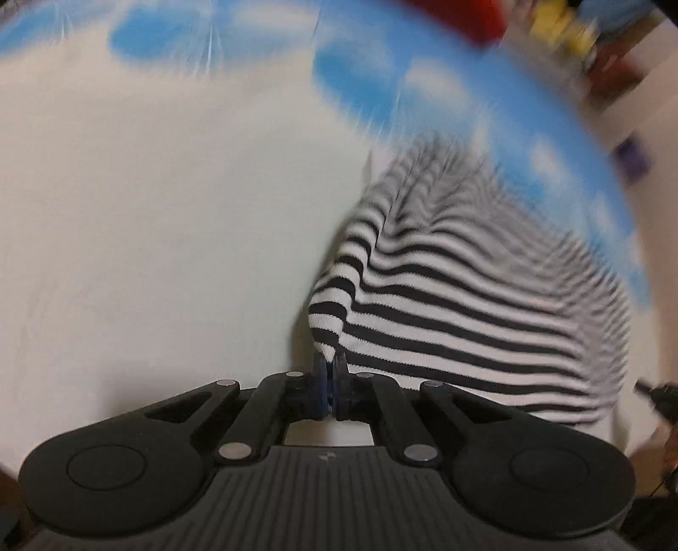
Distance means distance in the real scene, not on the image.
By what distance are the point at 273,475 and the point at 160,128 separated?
0.30 metres

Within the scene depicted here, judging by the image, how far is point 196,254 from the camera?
0.22 metres

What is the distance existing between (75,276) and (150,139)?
14.0 centimetres

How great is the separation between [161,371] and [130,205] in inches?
5.23

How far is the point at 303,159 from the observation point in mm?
285

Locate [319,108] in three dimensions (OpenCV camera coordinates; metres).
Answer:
(-0.014, -0.198, 0.316)

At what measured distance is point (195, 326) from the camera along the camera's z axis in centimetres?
20.8

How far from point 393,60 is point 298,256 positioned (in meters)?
0.41

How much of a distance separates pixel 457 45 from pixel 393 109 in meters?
0.49

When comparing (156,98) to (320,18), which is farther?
(320,18)

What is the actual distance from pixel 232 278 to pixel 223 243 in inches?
1.15

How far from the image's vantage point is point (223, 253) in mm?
231

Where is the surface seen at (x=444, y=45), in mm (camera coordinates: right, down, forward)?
(259, -554, 545)

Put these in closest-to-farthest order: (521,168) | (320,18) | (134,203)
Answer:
1. (134,203)
2. (320,18)
3. (521,168)

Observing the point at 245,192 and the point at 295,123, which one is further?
the point at 295,123

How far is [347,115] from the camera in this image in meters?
0.33

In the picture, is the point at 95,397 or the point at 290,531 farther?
the point at 95,397

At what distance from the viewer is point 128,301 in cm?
19.3

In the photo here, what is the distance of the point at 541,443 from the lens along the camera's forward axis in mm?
55

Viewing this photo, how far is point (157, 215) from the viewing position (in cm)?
21.8

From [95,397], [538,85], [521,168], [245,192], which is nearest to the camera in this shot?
[95,397]

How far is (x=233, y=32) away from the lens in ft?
1.02

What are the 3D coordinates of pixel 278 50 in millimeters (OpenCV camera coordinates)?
(-71, -307, 328)
